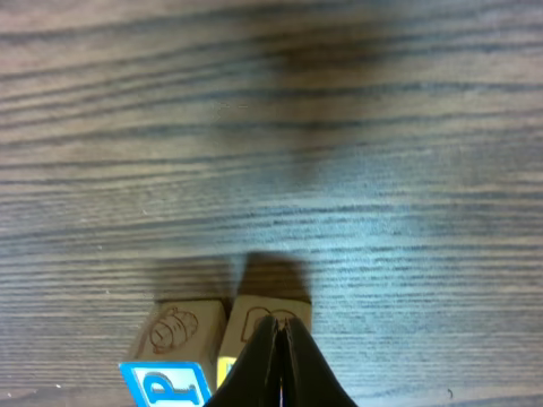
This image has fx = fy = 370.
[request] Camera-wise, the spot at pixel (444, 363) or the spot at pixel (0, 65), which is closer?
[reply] the spot at pixel (0, 65)
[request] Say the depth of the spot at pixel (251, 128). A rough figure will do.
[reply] ~11cm
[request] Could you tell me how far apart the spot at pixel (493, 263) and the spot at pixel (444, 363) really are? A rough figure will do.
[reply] ~5cm
